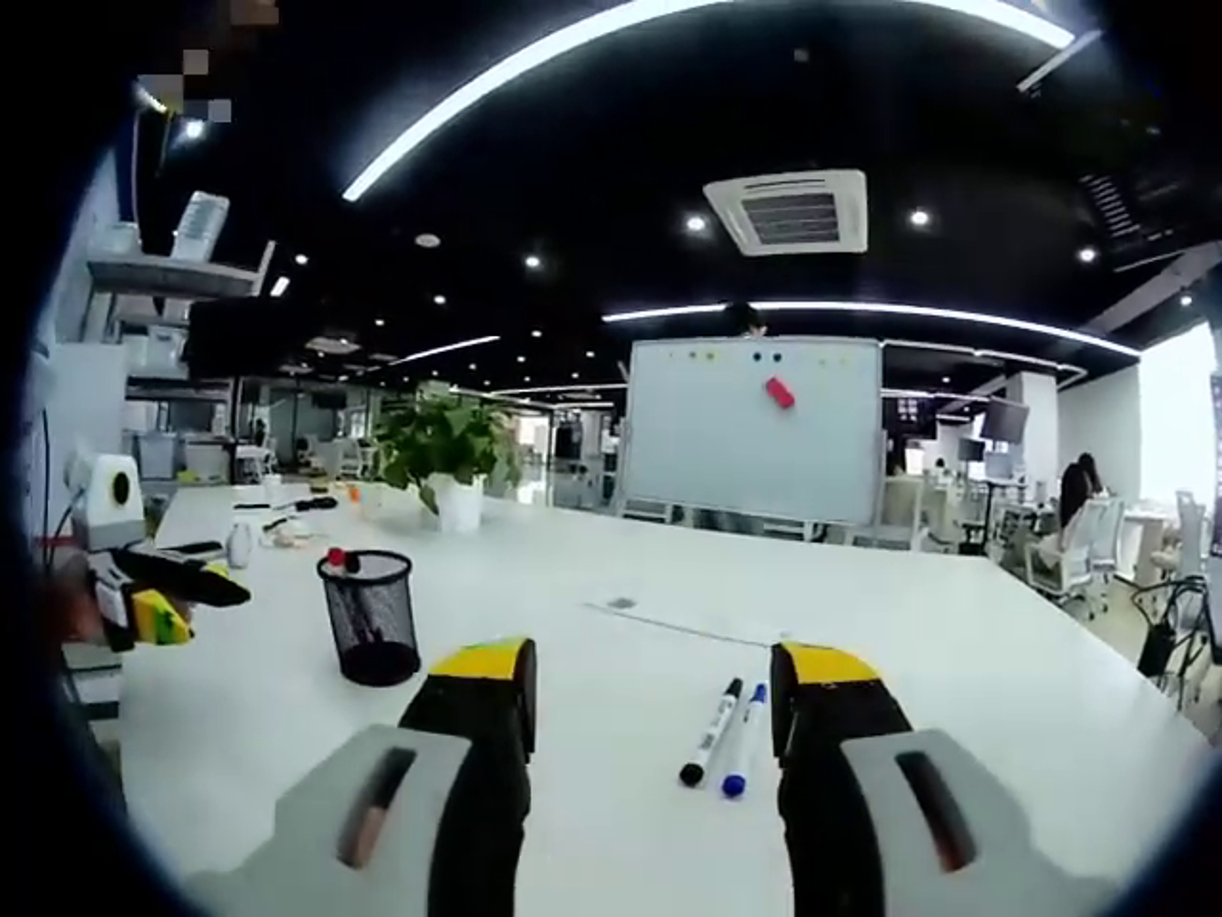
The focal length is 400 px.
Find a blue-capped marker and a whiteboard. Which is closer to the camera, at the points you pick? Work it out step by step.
Blue-capped marker: pixel (736, 782), depth ~ 18.4 cm
Whiteboard: pixel (711, 438), depth ~ 137.7 cm
Comparison: 18.4 < 137.7
Closer: blue-capped marker
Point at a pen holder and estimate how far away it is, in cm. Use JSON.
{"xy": [367, 587], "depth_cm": 24.6}
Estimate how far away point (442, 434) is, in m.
0.751
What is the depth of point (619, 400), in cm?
477.6
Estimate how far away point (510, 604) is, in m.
0.483
